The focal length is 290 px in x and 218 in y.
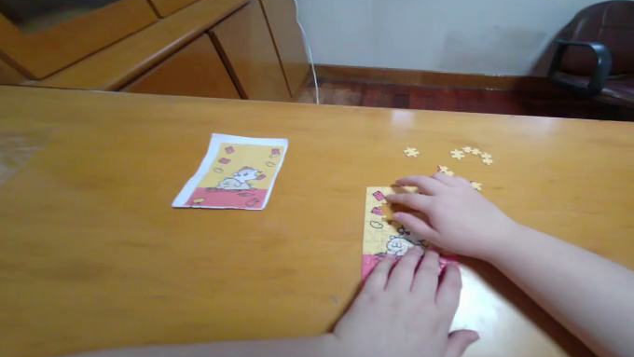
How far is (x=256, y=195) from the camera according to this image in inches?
15.73

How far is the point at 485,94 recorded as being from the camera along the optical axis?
5.260ft

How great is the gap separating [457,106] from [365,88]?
1.959ft

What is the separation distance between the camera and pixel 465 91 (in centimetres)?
165.0

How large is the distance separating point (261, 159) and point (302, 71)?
4.684 ft

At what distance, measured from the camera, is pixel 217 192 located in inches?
16.22

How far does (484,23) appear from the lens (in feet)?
4.015

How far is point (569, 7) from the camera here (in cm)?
105.7

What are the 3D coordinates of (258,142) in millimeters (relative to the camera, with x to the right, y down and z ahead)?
(-82, -74, 456)

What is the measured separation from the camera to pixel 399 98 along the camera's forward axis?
1687mm

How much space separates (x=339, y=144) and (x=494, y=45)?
151.5cm

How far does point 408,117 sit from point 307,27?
137.8 centimetres

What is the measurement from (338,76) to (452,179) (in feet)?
5.406

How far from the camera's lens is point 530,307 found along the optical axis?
25.4cm

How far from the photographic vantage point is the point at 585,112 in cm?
126.9

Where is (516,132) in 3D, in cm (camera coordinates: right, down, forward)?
(32.2, -9.8, 41.1)

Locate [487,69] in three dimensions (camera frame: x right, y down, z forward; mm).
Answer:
(975, -840, 1429)

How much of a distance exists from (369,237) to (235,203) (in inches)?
6.80
